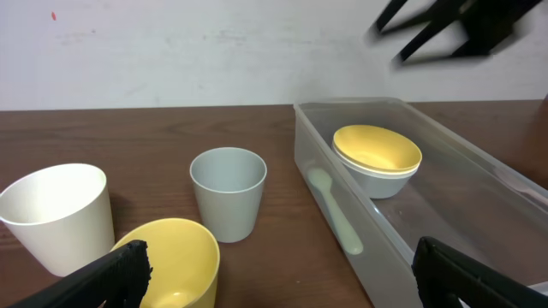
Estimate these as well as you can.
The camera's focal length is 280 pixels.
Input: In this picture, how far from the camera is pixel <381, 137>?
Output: Approximately 41.5cm.
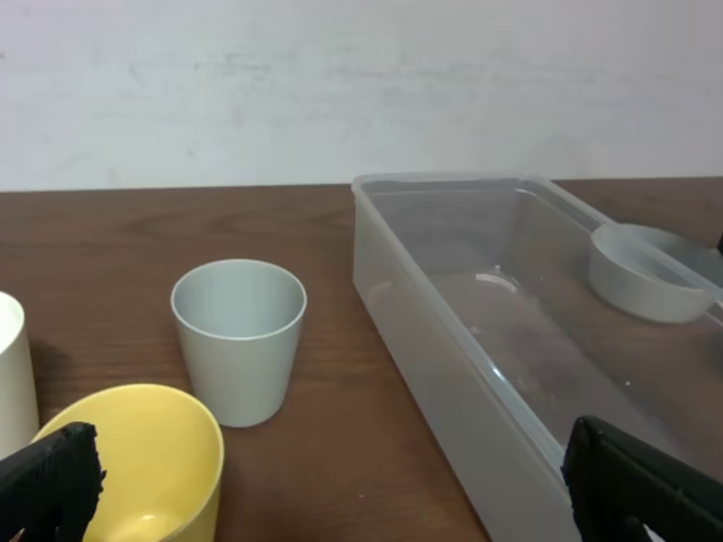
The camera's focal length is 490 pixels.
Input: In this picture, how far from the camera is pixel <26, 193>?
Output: Approximately 51.8cm.
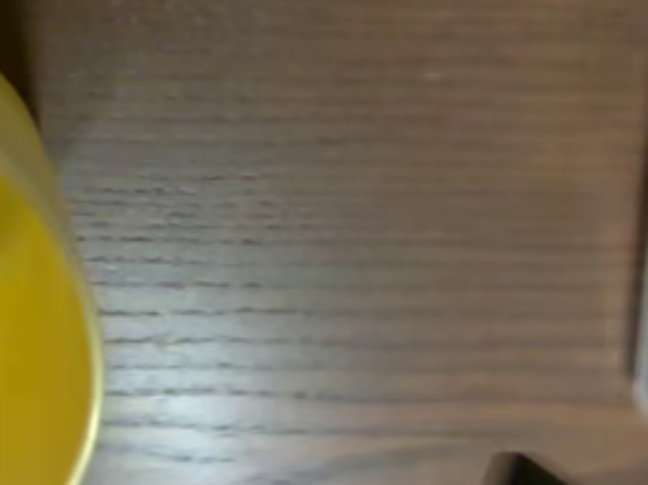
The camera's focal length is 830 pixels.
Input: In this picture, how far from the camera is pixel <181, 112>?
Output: Approximately 17.3cm.
